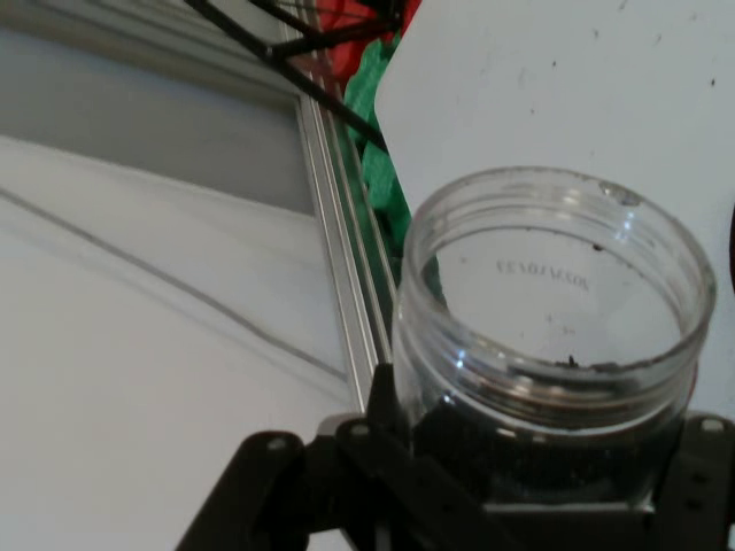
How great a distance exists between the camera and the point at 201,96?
1.050 m

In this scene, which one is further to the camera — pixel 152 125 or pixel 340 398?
pixel 152 125

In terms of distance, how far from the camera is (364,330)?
0.748 m

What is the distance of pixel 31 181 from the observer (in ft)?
2.550

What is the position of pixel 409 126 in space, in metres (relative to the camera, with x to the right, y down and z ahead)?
(0.043, -0.154, 0.716)

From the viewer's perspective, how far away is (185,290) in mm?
770

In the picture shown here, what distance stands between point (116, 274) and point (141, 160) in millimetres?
208

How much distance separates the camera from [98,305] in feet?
2.324

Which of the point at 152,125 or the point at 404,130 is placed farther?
the point at 152,125

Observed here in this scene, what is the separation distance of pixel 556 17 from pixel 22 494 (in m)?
0.558

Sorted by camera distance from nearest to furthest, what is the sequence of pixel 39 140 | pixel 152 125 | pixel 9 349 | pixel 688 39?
pixel 688 39, pixel 9 349, pixel 39 140, pixel 152 125

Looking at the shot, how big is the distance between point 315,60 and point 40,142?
0.476 m

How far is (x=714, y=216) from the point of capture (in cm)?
37.6

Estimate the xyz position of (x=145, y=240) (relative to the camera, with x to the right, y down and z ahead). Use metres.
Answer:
(-0.254, -0.041, 0.796)

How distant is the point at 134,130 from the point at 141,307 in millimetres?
304

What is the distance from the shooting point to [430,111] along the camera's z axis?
68.5cm

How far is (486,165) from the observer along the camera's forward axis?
578mm

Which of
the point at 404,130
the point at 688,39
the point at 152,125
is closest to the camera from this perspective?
the point at 688,39

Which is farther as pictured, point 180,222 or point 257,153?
point 257,153

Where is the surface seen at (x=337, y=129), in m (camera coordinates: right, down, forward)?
(-0.045, -0.216, 1.018)

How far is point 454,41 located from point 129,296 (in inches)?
16.51

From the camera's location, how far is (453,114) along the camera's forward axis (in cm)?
64.4

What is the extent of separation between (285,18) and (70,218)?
18.38 inches
